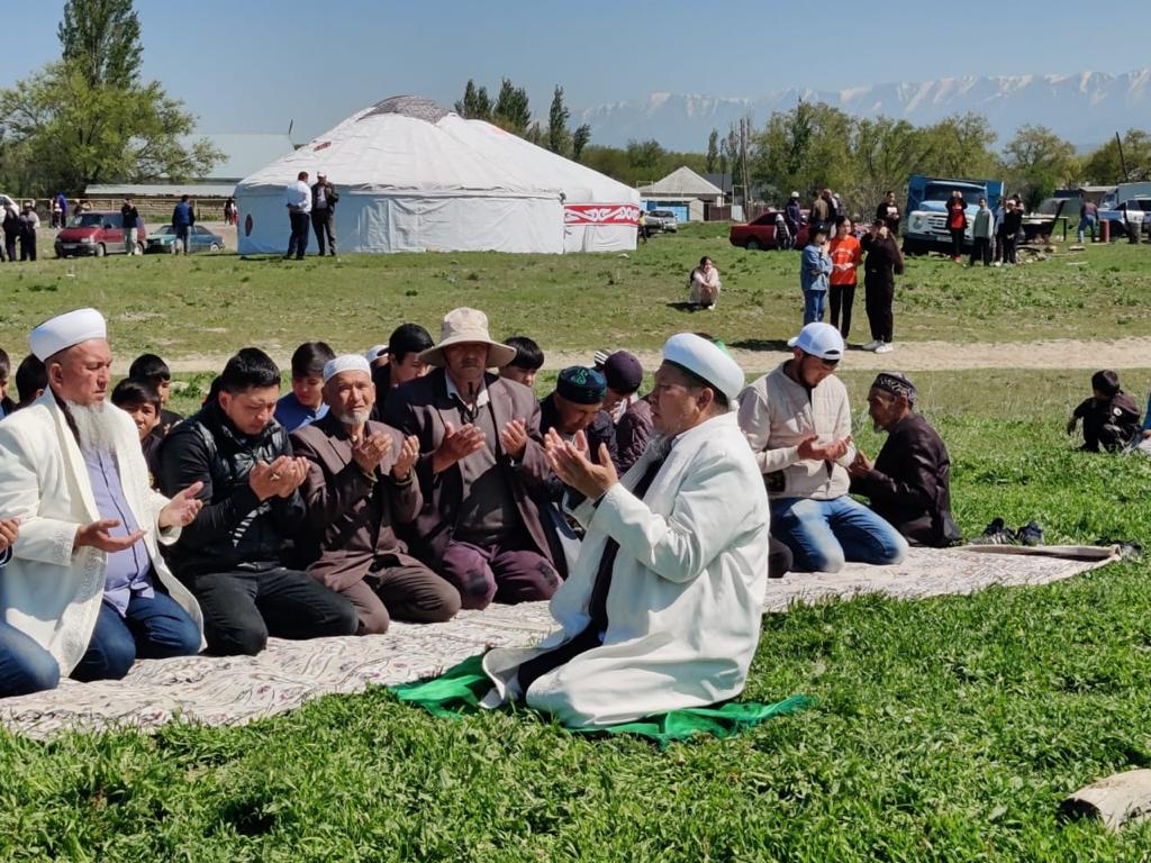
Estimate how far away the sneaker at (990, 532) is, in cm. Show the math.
Opposite edges: (968, 541), (1014, 541)
Real span parallel to the image plane ≈ 29.5 cm
Span in pixels = 1014 - 968 = 46 px
Focal length ≈ 1430 px
Depth = focal length × real span / span in pixels = 1430 × 29.5 / 46 = 917.1 cm
